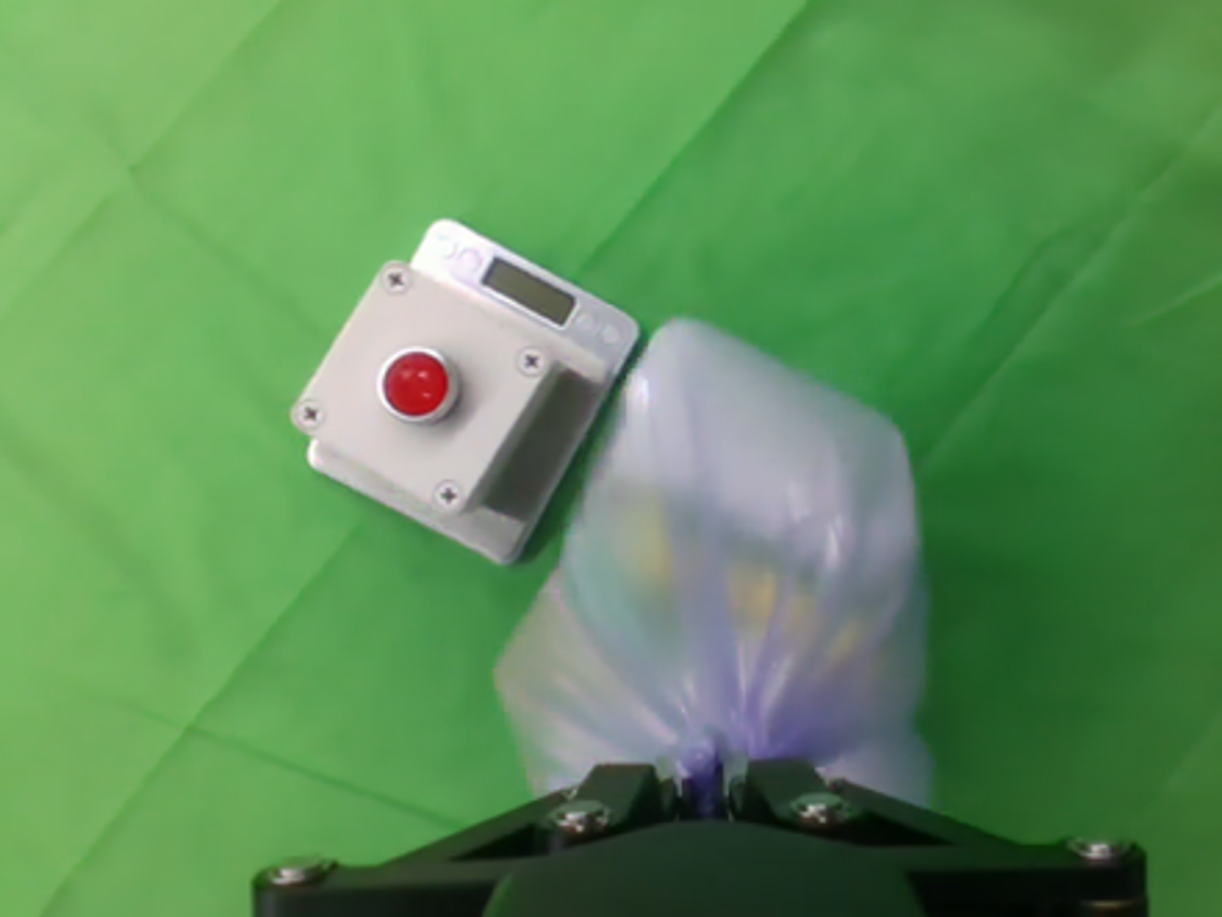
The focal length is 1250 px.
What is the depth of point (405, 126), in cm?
57.4
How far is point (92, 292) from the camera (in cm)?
57.0
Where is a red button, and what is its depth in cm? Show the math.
Position in the image: (417, 375)
Opposite edges: (383, 385), (453, 385)
Apparent size = 453 - 383 = 70 px
Real size ~ 2.5 cm
Distance = focal length * real size / apparent size = 1250 * 2.5 / 70 = 44.6 cm
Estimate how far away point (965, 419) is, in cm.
58.0
